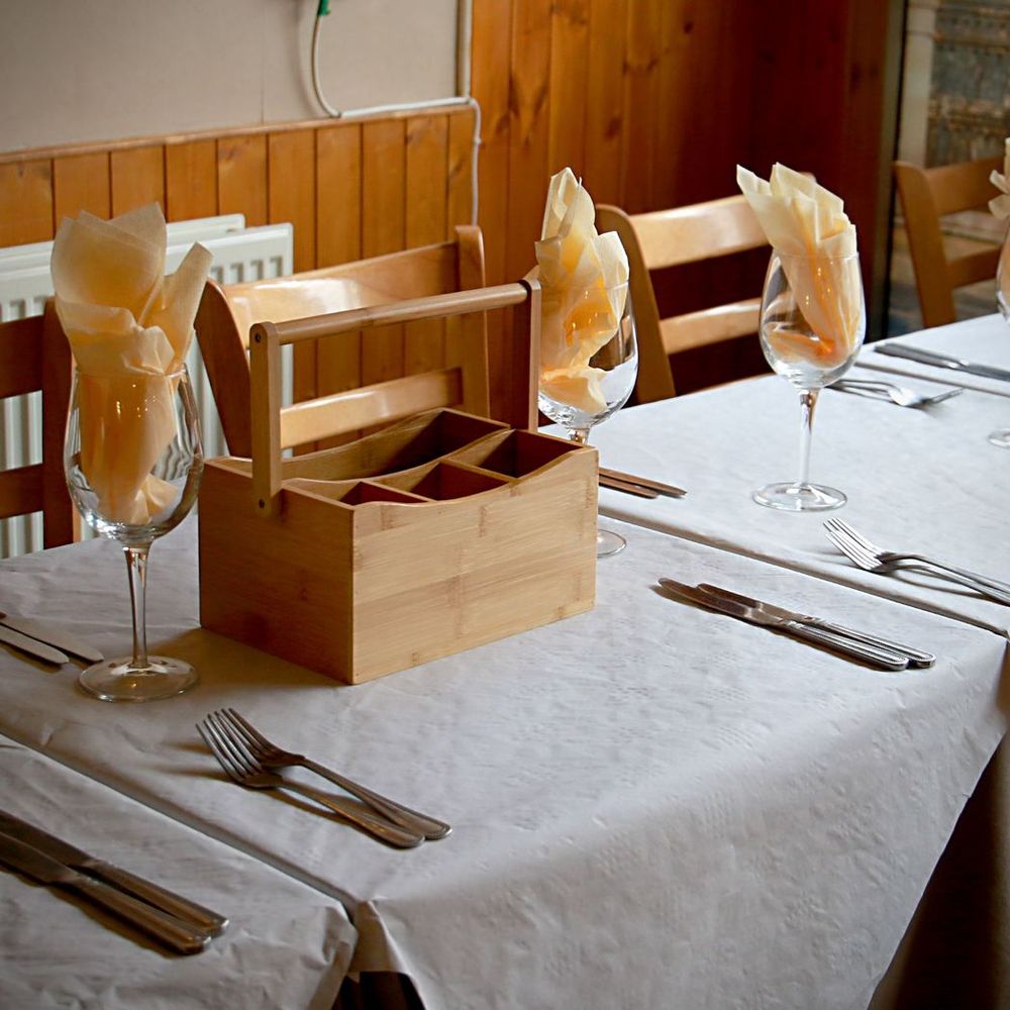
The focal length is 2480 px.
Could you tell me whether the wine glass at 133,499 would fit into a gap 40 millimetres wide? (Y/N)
N

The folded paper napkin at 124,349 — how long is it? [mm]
I make the folded paper napkin at 124,349 about 187 millimetres.

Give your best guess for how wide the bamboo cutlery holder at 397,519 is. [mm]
I'd say 232 millimetres.

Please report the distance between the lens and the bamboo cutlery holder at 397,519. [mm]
The bamboo cutlery holder at 397,519 sits about 1560 millimetres away.

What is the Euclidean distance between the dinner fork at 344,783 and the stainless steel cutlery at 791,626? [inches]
Roughly 15.2 inches in a straight line.

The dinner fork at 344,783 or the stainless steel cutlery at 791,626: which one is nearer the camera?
The dinner fork, I think.

